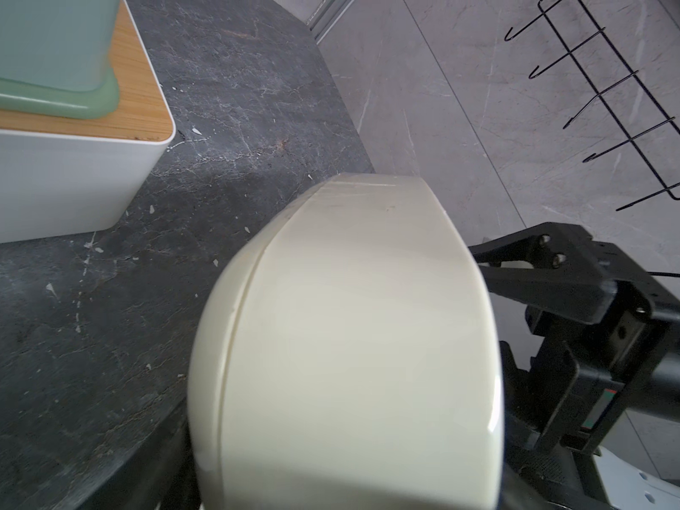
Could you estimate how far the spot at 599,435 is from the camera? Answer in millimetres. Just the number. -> 167
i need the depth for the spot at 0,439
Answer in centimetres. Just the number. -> 11.8
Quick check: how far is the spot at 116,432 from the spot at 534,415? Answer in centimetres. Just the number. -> 23.4
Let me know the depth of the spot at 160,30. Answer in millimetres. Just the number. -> 281
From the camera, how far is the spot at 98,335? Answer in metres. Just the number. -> 0.157
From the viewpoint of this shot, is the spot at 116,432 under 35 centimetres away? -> yes
